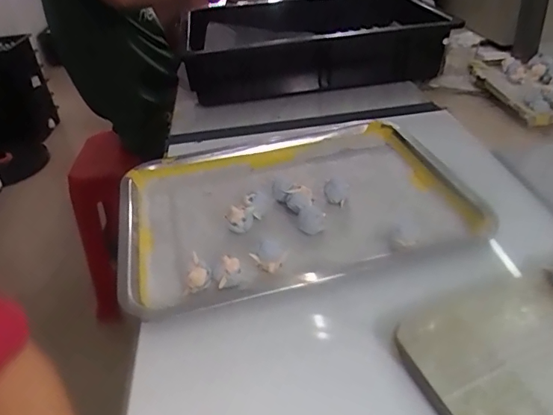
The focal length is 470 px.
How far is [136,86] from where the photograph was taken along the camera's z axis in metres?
1.060

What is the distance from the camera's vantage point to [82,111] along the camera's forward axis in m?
2.662

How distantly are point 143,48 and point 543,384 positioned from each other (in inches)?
36.48

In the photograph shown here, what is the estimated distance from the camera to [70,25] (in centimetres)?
107.6

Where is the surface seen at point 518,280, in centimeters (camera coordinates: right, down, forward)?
(20.3, 6.1, 39.5)

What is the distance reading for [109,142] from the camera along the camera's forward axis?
1.288 metres

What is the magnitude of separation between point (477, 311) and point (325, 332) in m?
0.121

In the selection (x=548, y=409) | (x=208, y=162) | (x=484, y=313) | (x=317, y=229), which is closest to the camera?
(x=548, y=409)

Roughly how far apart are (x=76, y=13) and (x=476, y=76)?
0.858 m

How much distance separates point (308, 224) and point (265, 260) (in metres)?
0.071

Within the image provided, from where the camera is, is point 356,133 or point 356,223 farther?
point 356,133

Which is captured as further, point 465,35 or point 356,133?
point 465,35

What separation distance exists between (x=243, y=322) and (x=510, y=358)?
19.9cm

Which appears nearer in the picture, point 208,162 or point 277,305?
point 277,305

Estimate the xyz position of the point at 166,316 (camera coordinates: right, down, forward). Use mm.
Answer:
(-89, 88, 379)

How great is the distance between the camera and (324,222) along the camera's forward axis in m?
0.467

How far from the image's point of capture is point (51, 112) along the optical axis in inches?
102.53

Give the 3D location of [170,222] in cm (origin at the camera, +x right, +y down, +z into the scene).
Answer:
(-11.5, 1.6, 51.2)

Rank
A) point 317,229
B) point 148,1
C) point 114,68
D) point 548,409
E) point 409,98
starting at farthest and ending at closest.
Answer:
1. point 114,68
2. point 148,1
3. point 409,98
4. point 317,229
5. point 548,409

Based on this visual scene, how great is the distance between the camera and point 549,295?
0.383 metres

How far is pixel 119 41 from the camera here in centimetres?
101.7

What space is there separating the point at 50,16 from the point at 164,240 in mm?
819

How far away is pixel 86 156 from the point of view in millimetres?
1293
